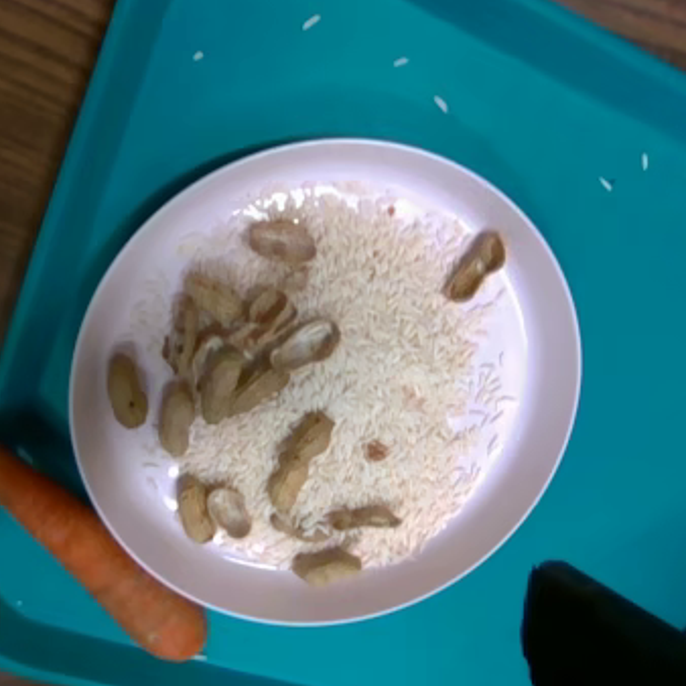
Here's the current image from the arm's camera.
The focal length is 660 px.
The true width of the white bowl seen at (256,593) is 7 in.
